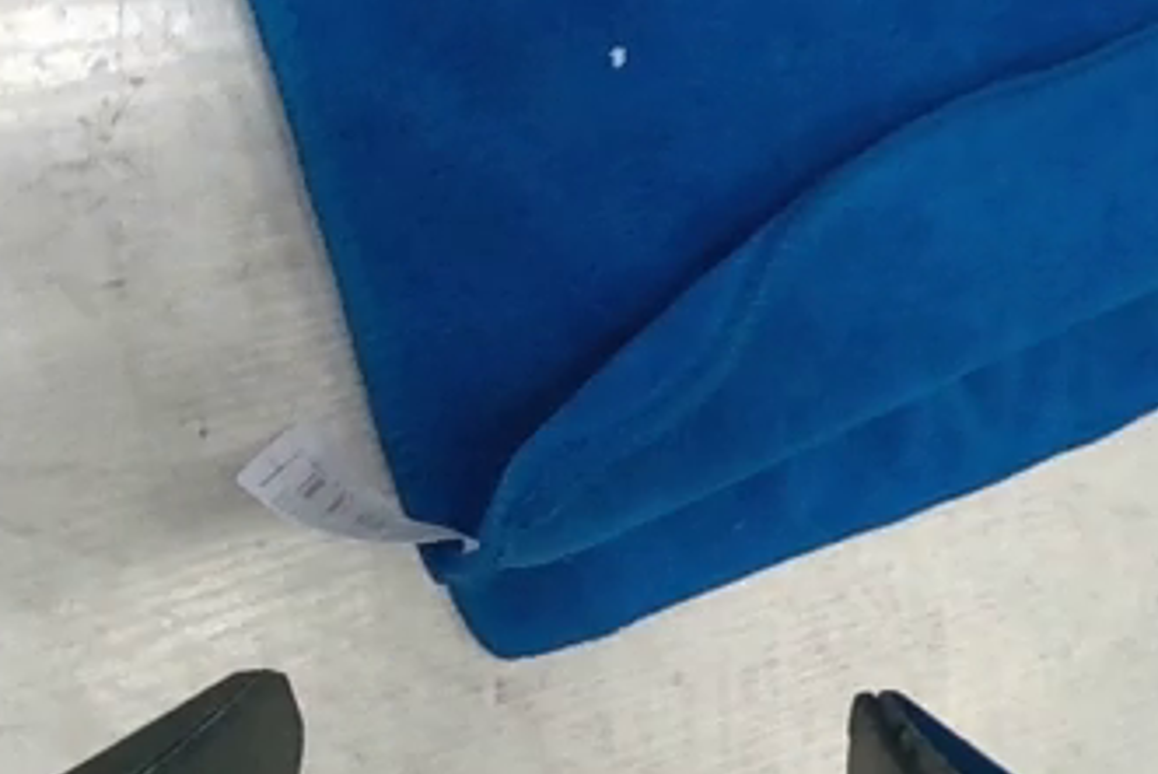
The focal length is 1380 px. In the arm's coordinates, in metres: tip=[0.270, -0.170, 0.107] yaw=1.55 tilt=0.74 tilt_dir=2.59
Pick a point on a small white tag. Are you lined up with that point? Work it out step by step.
Small white tag: pixel (313, 481)
Spot straight below the gripper: (354, 524)
Offset right in the picture: about -0.006 m
Offset up in the picture: about 0.008 m
Picture right, in the arm's axes = (cos(yaw), sin(yaw)) = (cos(1.55), sin(1.55)) = (0.021, 1.000)
Picture up, in the arm's axes = (-sin(yaw), cos(yaw)) = (-1.000, 0.021)
Move = offset right * picture right + offset up * picture up = -0.006 * (0.021, 1.000) + 0.008 * (-1.000, 0.021) = (-0.008, -0.006) m
Goal = tip + move = (0.270, -0.170) + (-0.008, -0.006) = (0.262, -0.176) m
Length of the move = sqrt((-0.008)^2 + (-0.006)^2) = 0.010 m
Lined up (within 0.02 m)? 0.010 < 0.02, so yes
